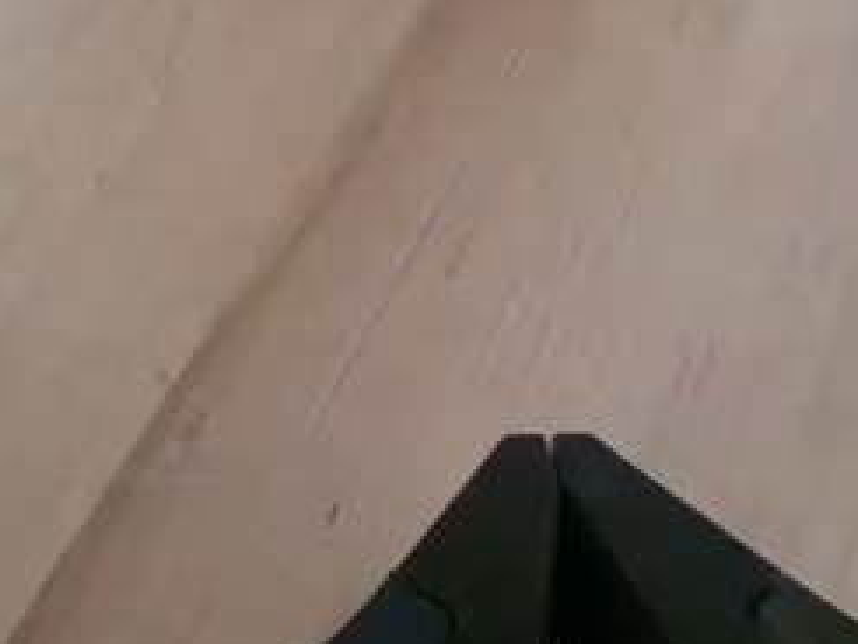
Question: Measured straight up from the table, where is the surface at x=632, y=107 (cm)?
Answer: 0.0 cm

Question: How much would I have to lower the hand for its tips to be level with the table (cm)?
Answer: 3.1 cm

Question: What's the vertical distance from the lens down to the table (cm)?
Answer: 13.4 cm

